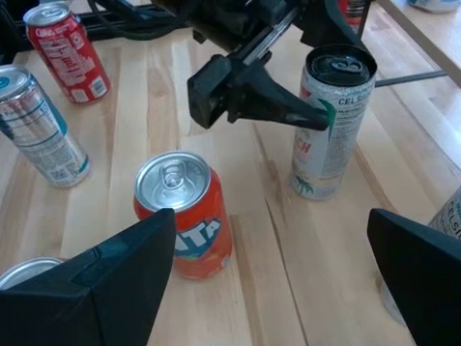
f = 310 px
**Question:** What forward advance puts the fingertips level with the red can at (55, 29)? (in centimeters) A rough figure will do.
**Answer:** 31cm more.

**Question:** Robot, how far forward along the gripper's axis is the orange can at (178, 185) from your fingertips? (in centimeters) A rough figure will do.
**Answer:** Approximately 11cm.

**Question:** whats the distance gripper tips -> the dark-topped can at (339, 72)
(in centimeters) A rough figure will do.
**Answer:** Close to 17cm.

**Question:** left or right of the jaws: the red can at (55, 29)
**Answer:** Left for the red can at (55, 29).

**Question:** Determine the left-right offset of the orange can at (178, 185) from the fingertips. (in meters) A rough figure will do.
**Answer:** 0.06m left, approximately.

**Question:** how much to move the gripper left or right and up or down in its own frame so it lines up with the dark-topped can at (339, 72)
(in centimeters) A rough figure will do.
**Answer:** It's 6cm right and 4cm up.

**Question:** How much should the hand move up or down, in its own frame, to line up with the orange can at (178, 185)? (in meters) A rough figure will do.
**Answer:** You'd move 0.03m down.

